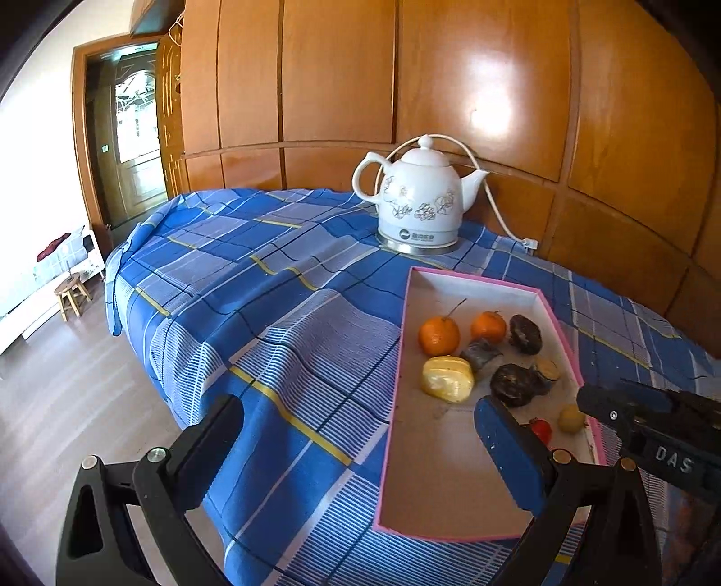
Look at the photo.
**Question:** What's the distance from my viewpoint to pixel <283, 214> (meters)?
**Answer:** It's roughly 0.609 meters from the lens.

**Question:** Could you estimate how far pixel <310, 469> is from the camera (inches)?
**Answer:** I'd estimate 7.4 inches.

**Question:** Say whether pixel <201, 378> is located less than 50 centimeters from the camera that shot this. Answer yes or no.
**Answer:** yes

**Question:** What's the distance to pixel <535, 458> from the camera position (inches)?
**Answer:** It's about 2.5 inches away.

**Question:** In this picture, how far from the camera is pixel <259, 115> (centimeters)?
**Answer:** That's 69.4 centimeters.

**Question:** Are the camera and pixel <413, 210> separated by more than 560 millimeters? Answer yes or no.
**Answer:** no

